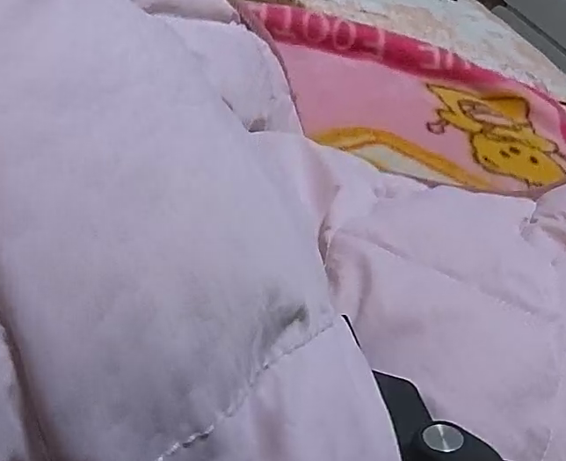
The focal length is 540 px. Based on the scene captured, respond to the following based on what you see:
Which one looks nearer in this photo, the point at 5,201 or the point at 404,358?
the point at 5,201

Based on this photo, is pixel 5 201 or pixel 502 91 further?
pixel 502 91

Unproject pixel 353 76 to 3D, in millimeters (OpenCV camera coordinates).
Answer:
(87, -183, 632)

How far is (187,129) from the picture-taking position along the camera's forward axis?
0.071 meters

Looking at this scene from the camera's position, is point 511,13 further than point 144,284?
Yes

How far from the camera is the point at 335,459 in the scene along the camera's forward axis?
0.067 metres

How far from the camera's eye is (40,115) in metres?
0.059

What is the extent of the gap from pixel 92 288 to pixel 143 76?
31mm

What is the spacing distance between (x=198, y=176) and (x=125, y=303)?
20 mm

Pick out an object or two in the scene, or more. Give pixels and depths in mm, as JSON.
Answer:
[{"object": "pink cartoon blanket", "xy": [453, 105], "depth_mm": 663}, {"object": "pale pink padded jacket", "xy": [58, 219], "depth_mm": 55}]

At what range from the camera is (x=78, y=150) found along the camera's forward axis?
0.059m

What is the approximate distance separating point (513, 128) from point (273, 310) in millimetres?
694

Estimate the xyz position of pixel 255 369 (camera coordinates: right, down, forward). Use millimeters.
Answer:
(-3, 18, 68)

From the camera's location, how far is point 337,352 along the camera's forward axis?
0.255ft

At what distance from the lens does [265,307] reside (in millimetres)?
70

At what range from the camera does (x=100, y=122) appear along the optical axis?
6.3 centimetres

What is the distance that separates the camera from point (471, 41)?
996 millimetres

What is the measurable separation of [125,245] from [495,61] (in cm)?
102.1
